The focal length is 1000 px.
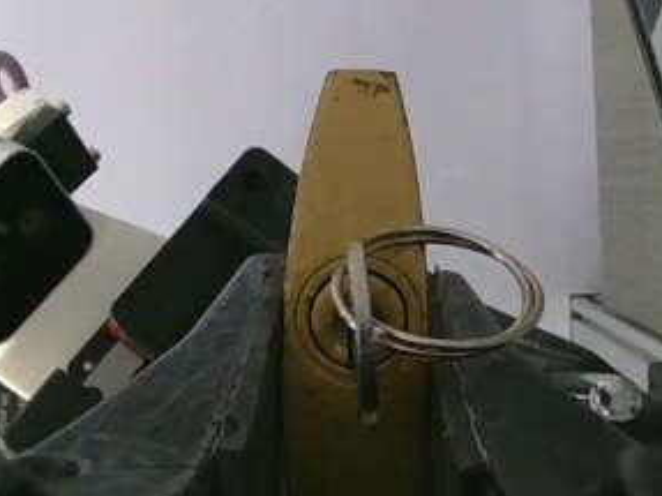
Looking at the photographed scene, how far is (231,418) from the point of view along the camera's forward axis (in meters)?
0.090

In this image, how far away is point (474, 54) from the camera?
2.773 ft

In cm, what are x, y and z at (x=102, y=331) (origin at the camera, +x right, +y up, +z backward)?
(-6.2, -2.2, -28.1)

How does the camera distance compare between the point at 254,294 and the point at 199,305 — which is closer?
the point at 254,294

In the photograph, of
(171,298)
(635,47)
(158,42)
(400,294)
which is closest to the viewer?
(400,294)

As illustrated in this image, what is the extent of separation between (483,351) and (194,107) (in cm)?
75.9

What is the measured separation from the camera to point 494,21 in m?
0.843

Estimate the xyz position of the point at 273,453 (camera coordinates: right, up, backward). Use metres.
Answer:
(-0.006, -0.023, -0.117)

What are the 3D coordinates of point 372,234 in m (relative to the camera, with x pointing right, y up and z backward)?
(0.005, 0.002, -0.119)

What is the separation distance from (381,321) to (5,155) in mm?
174

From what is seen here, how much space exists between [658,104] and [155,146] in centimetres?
43.0

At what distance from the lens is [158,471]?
7.3 centimetres

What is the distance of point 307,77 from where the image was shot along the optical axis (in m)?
0.842

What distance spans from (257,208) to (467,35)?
0.617 m

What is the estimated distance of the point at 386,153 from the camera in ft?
0.404

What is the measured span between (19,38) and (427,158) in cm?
35.6

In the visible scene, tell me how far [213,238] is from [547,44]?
643 millimetres

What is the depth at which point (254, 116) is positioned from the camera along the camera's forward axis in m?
0.843

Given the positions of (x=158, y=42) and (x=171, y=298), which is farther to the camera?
(x=158, y=42)

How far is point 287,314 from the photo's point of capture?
0.117m

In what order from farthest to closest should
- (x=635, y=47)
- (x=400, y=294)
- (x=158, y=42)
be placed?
(x=158, y=42) > (x=635, y=47) > (x=400, y=294)

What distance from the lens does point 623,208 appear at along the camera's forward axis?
28.50 inches
